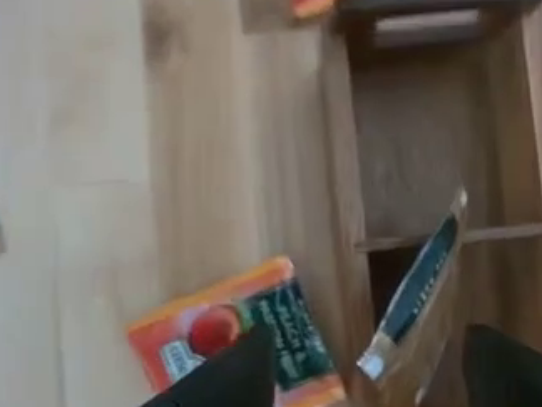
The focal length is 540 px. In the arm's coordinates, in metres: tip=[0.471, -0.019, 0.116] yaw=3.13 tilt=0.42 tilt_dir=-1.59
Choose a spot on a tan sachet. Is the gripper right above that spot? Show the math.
Tan sachet: at (417, 322)
Going straight down, the gripper lands at: (347, 319)
Error right in the picture ≈ 0.018 m
Error up in the picture ≈ 0.001 m
Picture right, in the arm's axes = (cos(yaw), sin(yaw)) = (cos(3.13), sin(3.13)) = (-1.000, 0.012)
Picture up, in the arm's axes = (-sin(yaw), cos(yaw)) = (-0.012, -1.000)
Move = error right · picture right + error up · picture up = 0.018 · (-1.000, 0.012) + 0.001 · (-0.012, -1.000) = (-0.018, -0.001) m
New position = tip + move = (0.471, -0.019) + (-0.018, -0.001) = (0.453, -0.020) m
Distance to move = √((-0.018)² + (-0.001)²) = 0.018 m
Lined up (within 0.02 m)? 0.018 < 0.02, so yes
